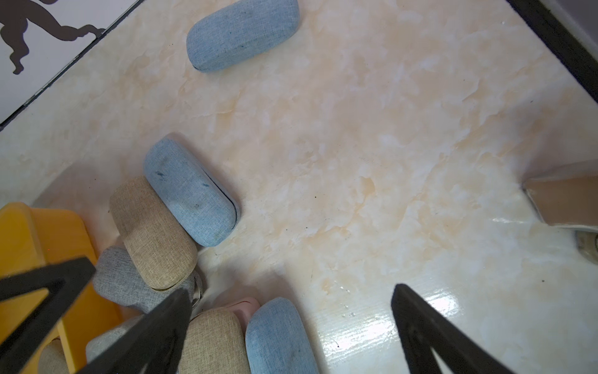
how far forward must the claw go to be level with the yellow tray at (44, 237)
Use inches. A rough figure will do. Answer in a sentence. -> The yellow tray at (44, 237) lies ahead of the gripper tips, along the gripper axis, by 6in.
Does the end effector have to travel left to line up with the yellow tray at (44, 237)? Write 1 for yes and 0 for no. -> 1
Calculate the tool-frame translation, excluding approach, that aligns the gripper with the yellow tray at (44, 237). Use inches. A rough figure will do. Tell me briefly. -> You'd move 13in left and 4in down.
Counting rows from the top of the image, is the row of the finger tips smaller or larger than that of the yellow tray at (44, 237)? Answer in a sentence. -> The row number is larger for the finger tips.
